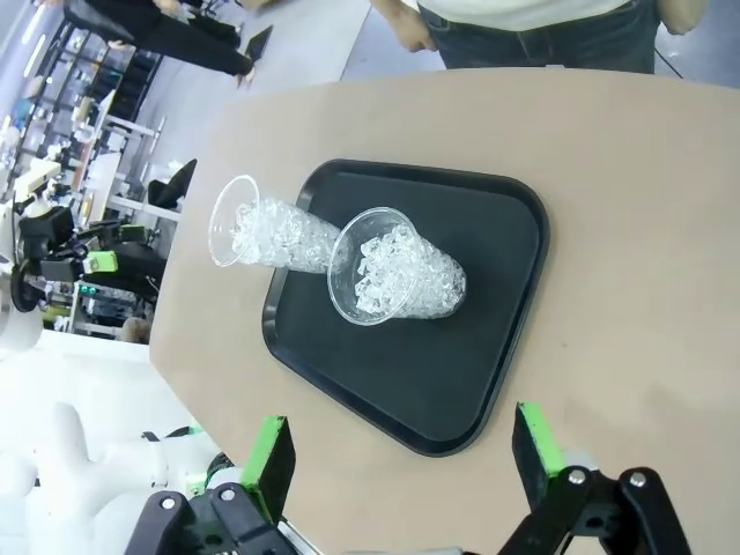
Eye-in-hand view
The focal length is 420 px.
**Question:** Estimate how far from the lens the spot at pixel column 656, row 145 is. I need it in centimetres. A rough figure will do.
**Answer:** Its depth is about 27 cm.

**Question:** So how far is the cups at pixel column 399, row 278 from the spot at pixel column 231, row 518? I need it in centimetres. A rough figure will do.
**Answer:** Approximately 24 cm.

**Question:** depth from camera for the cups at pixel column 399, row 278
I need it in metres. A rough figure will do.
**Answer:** I'd estimate 0.31 m.

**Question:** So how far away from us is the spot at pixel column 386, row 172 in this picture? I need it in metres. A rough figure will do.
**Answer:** The depth is 0.49 m.

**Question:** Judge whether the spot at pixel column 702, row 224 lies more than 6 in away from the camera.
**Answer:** Yes.

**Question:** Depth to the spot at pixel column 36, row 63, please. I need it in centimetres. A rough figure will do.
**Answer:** Roughly 314 cm.

